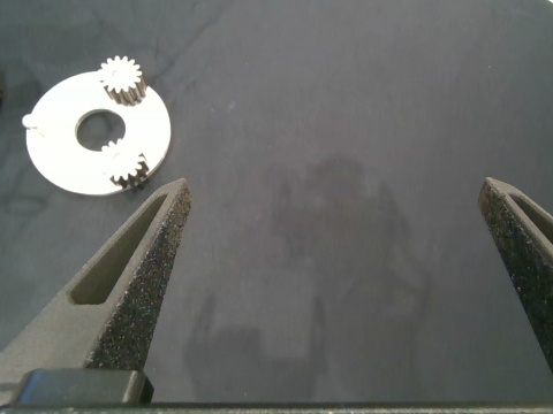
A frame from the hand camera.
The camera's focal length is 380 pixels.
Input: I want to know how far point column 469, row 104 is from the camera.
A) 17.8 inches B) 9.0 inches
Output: A)
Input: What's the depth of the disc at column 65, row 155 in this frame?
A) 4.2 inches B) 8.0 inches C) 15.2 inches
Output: C)
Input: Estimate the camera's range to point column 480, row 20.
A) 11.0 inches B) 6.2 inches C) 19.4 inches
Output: C)
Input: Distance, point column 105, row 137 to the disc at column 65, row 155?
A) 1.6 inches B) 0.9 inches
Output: A)
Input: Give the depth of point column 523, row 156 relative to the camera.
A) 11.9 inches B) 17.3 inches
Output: B)
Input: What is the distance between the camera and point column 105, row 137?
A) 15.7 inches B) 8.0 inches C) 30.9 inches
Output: A)
